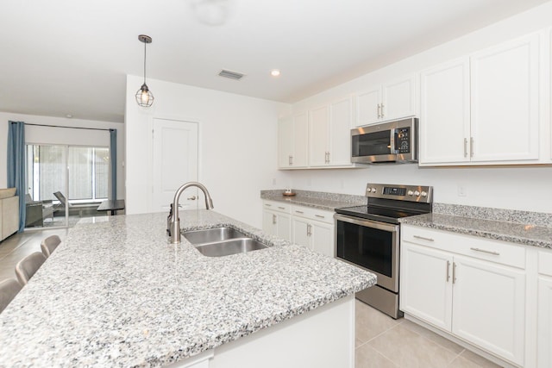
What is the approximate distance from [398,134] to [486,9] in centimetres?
110

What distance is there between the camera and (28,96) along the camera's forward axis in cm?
438

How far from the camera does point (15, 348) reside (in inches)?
23.0

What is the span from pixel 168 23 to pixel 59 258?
1.98 m

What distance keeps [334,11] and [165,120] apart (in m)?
2.53

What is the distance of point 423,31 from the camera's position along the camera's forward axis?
2316 millimetres

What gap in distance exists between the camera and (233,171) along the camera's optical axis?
416 cm

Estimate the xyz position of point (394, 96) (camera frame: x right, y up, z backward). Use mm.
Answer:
(1212, 899, -2691)

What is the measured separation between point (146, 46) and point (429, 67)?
273 cm

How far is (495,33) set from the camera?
7.27 ft

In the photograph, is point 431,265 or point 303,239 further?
point 303,239

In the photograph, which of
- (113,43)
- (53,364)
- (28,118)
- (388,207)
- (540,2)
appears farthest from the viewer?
(28,118)

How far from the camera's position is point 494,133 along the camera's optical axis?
2012mm

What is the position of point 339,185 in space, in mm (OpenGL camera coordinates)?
(915, -25, -3799)

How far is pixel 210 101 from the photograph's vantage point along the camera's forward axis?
395 cm

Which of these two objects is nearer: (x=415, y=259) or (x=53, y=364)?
(x=53, y=364)

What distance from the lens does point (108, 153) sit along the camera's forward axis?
652 centimetres

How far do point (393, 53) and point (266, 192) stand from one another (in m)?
2.70

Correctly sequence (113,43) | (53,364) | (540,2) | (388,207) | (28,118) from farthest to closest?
(28,118)
(388,207)
(113,43)
(540,2)
(53,364)

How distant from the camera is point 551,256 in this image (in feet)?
5.05

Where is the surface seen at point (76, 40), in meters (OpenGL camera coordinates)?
(-1.92, 1.37, -2.53)

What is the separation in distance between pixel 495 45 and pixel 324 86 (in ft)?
6.61

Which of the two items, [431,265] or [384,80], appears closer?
[431,265]
